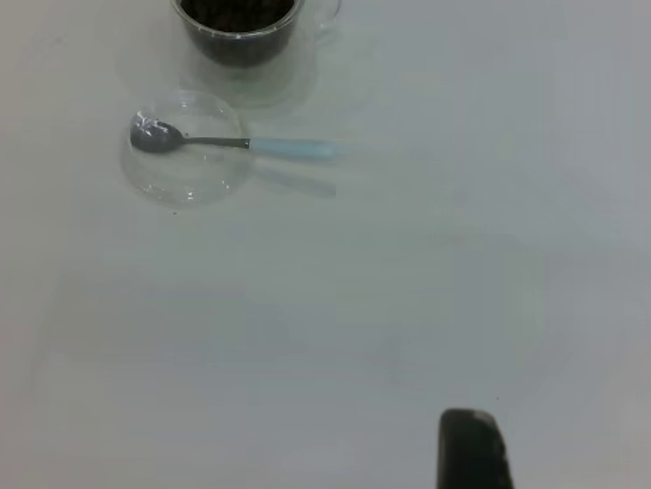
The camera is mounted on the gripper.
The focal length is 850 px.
the surface at <597, 257> / the surface at <501, 94> distance: 14.1 cm
the surface at <597, 257>/the surface at <17, 13> closer to camera: the surface at <597, 257>
the surface at <192, 482> z distance from camera: 45.5 cm
the surface at <501, 94> depth estimate: 60.6 cm
the surface at <410, 418> z distance from camera: 47.9 cm
the surface at <424, 55> camera distance: 62.3 cm
distance camera to the surface at <277, 122>: 58.4 cm
